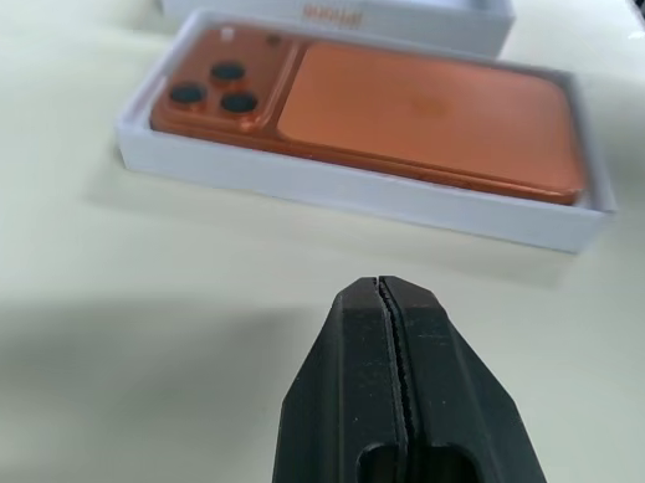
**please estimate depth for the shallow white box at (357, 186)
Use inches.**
approximately 6.8 inches

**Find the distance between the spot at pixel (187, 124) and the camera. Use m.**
approximately 0.176 metres

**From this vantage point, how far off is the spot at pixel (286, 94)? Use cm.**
approximately 18.7 centimetres

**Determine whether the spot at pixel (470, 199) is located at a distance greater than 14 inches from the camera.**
no

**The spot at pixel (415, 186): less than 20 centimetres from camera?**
yes

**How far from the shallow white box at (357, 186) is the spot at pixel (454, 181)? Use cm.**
approximately 3.3 centimetres

